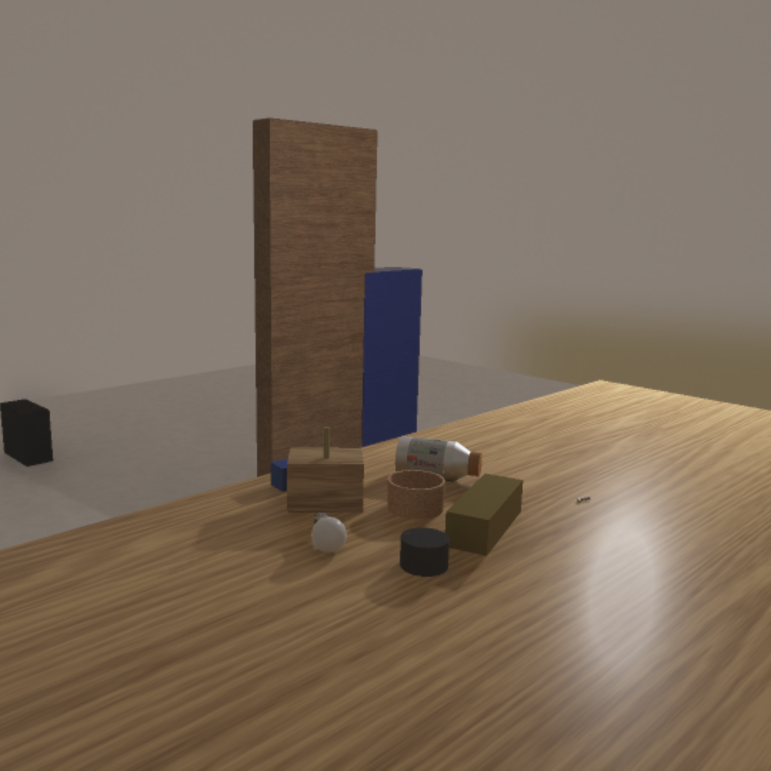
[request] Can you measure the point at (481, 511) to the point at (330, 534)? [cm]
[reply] ~15.5 cm
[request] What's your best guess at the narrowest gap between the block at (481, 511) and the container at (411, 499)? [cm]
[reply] ~3.2 cm
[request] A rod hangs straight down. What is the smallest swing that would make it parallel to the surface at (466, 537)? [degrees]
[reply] ~0 degrees
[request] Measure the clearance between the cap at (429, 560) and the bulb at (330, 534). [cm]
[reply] ~5.6 cm
